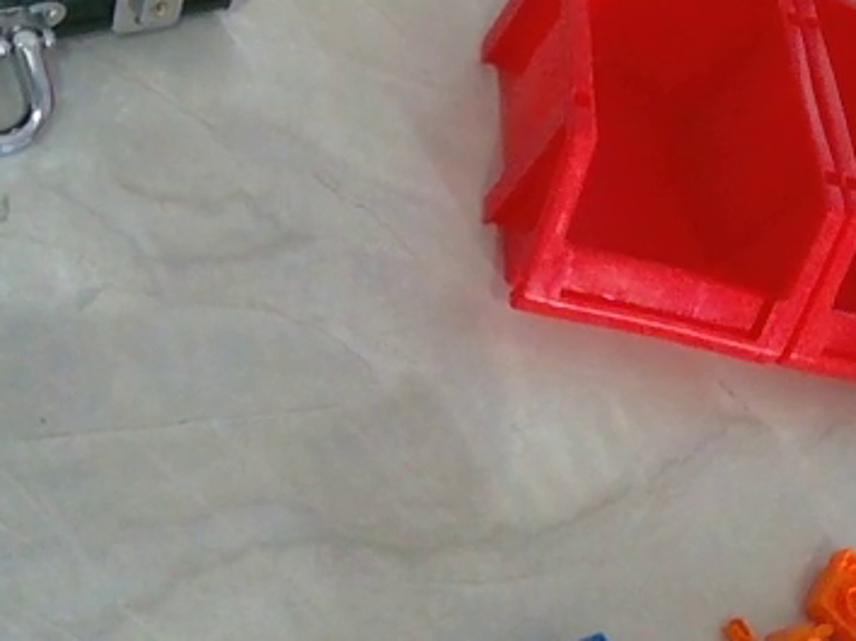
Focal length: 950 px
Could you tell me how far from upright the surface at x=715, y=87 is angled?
4 deg
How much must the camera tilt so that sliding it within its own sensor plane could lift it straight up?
54 deg
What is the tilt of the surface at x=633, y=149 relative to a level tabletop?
1 deg
